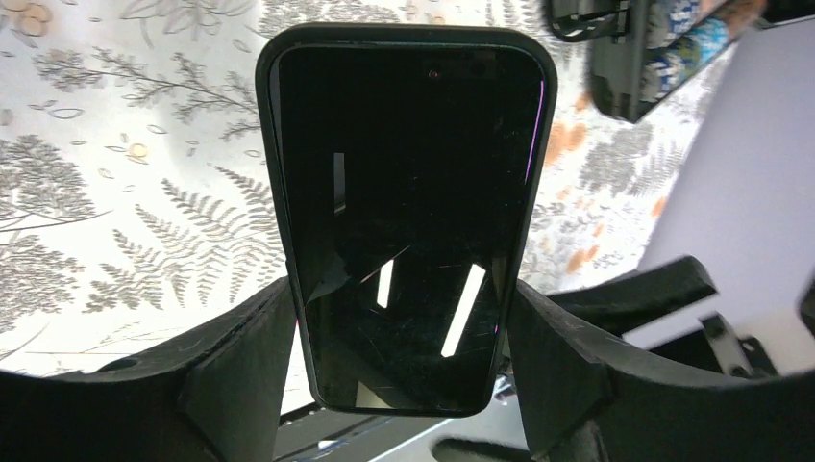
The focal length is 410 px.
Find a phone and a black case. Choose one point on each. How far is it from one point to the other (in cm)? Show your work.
Phone: pixel (406, 108), depth: about 10.2 cm
Black case: pixel (358, 34), depth: about 9.4 cm
Offset in the image plane: about 1.8 cm
Depth offset = 10.2 - 9.4 = 0.8 cm
Straight-line distance = sqrt(offset in the image plane^2 + depth offset^2) = sqrt(1.8^2 + 0.8^2) = 2.0 cm
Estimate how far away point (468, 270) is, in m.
0.129
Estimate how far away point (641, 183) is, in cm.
59.4
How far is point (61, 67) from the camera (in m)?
0.181
